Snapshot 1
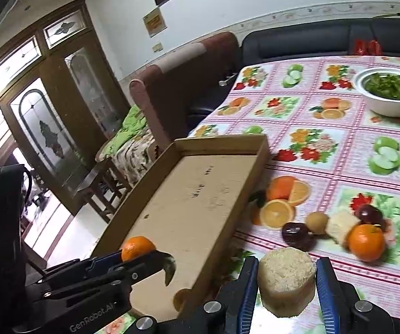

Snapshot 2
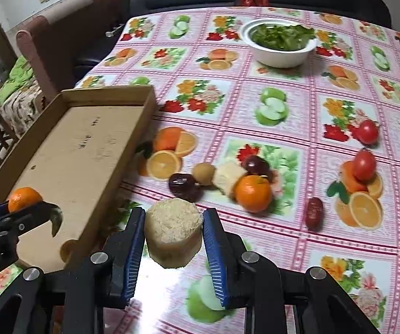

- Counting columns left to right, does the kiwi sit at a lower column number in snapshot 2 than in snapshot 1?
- yes
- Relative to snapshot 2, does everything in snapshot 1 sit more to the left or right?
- right
